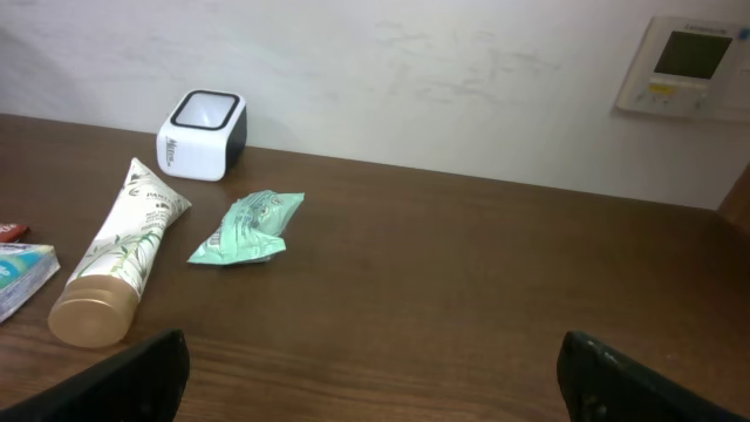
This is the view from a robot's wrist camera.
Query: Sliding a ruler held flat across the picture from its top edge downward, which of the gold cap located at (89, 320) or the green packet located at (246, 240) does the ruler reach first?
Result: the green packet
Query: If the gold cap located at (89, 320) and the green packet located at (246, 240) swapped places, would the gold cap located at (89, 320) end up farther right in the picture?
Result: yes
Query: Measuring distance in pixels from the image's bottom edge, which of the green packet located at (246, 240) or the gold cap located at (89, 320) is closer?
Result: the gold cap
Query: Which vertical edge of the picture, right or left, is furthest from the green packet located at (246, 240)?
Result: right
